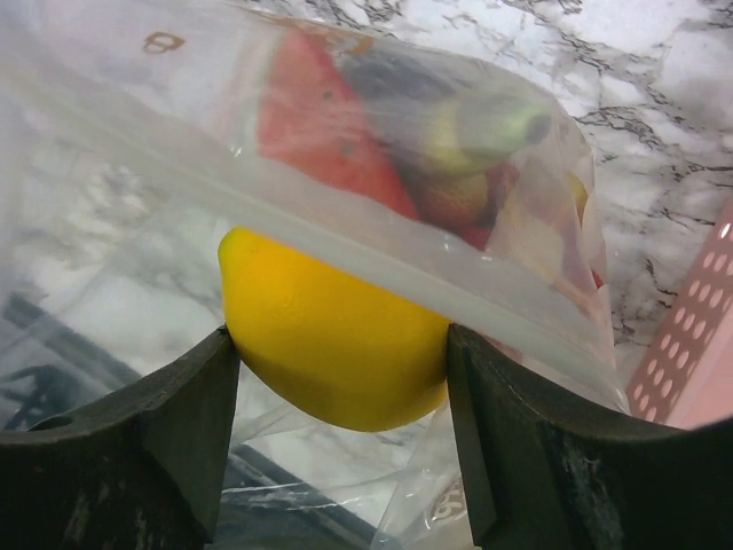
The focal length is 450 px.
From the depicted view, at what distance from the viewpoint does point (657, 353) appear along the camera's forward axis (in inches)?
8.93

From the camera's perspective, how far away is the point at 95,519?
63 millimetres

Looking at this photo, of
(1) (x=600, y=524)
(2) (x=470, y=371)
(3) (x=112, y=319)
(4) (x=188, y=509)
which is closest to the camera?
(1) (x=600, y=524)

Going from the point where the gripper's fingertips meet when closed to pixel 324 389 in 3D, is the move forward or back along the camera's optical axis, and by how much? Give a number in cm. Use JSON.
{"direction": "back", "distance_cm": 2.3}

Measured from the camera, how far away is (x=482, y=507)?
4.01 inches

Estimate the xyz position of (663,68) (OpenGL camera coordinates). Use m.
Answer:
(0.151, 0.108, -0.227)

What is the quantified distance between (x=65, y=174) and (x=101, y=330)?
13.4 cm

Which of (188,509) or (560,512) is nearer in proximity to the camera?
(560,512)

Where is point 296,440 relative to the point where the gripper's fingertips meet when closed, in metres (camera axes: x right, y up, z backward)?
(-0.049, -0.102, -0.185)

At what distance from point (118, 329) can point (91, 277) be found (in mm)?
50

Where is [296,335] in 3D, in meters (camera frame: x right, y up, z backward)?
(-0.020, -0.015, -0.122)

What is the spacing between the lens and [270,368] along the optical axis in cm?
12.7

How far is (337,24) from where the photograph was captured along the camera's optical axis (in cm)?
27.8

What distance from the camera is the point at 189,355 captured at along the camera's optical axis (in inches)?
4.37

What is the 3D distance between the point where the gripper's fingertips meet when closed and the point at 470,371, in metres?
0.048

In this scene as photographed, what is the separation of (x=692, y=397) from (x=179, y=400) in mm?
181

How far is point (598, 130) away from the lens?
0.790ft

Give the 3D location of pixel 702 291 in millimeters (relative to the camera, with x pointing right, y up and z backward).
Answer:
(153, -6, -204)

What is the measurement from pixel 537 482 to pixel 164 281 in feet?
1.124

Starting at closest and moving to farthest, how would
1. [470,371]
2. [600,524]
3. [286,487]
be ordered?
[600,524]
[470,371]
[286,487]

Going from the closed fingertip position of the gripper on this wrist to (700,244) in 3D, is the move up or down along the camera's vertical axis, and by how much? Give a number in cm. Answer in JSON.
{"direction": "up", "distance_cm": 3.7}

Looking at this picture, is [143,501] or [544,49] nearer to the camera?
[143,501]

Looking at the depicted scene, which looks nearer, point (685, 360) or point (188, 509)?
point (188, 509)

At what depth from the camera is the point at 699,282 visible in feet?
0.693

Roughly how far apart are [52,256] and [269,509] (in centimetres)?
28.7

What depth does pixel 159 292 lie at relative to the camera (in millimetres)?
356

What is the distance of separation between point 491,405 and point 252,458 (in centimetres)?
30.6
